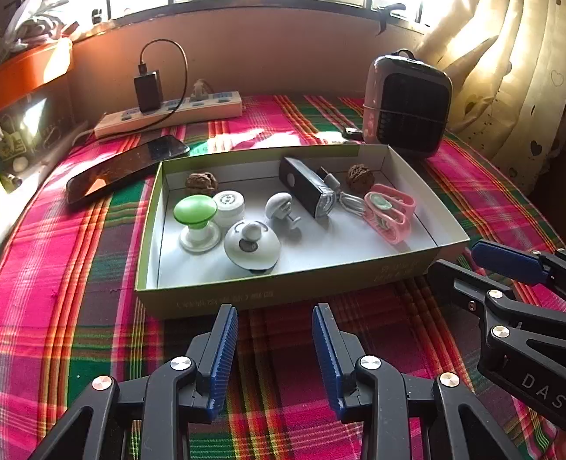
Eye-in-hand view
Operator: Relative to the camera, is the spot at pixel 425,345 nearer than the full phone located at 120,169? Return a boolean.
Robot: True
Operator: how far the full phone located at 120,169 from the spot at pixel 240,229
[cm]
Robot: About 19.4cm.
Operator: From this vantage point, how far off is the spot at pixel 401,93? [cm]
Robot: About 27.3cm.
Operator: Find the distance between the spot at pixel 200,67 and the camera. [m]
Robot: About 0.464m.
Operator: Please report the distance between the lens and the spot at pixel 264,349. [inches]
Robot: About 5.9in.
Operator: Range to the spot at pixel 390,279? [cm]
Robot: About 18.2cm.
